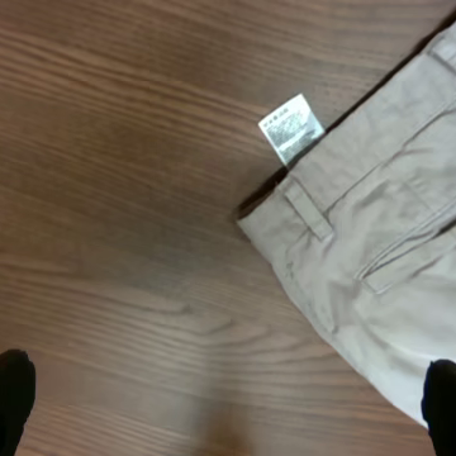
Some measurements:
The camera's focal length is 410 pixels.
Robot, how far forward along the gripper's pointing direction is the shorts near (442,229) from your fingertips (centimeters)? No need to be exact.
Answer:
20
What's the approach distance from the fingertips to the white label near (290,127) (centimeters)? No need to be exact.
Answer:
22
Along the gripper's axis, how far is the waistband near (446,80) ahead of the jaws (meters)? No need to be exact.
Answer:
0.23
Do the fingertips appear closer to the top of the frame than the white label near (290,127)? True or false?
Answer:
false
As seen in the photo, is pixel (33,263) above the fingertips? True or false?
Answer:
true
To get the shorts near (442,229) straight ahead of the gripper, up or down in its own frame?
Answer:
down
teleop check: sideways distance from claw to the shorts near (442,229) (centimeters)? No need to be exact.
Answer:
right by 16
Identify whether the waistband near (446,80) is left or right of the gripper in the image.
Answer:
right
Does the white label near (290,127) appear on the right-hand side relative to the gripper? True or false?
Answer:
true
